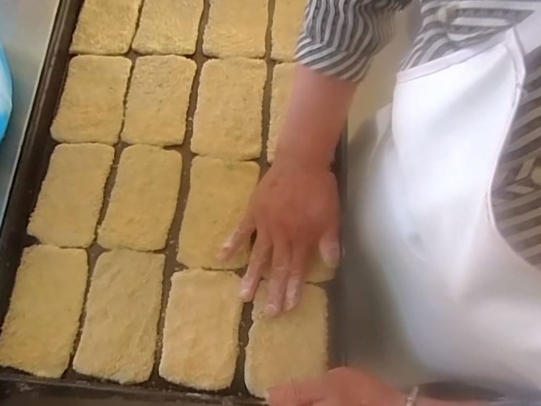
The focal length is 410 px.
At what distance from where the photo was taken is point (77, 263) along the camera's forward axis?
0.495 meters

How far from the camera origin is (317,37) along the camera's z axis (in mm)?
407

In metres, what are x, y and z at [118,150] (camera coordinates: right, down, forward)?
(-0.206, -0.071, 0.543)

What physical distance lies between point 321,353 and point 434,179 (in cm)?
26.1

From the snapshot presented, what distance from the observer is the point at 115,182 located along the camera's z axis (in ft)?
1.720

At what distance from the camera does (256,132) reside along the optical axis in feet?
1.819

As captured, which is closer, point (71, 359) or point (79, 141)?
point (71, 359)

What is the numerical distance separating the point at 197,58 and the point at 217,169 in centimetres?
17.3

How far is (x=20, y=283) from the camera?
0.481 m

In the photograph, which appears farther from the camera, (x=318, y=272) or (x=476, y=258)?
(x=318, y=272)

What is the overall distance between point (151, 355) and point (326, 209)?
0.260 metres

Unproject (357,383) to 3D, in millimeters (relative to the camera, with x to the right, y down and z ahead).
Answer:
(83, 175, 405)

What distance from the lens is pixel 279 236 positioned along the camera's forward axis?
1.530ft

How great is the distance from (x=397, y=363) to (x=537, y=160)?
0.401m

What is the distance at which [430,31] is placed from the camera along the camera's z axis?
0.924 ft

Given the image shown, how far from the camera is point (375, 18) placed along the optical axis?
38.9 centimetres

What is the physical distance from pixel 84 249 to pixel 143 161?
13.5cm

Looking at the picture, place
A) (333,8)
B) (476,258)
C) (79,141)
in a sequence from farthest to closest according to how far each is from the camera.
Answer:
(79,141), (333,8), (476,258)

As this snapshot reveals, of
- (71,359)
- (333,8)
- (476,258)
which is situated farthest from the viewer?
(71,359)

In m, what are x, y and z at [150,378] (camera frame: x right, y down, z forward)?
(-0.137, 0.199, 0.457)

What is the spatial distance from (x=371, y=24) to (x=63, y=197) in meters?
0.413

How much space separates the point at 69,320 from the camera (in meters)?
0.473
